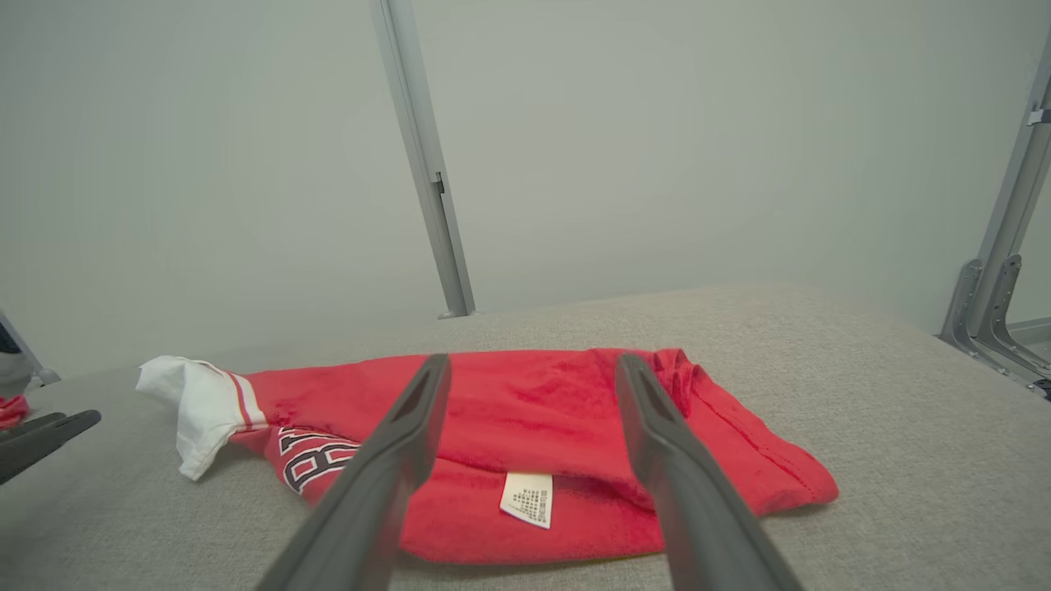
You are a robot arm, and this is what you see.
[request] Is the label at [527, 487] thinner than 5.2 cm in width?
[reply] yes
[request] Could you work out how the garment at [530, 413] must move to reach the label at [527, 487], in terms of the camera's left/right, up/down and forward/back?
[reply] left 0.2 cm, down 3.0 cm, back 4.0 cm
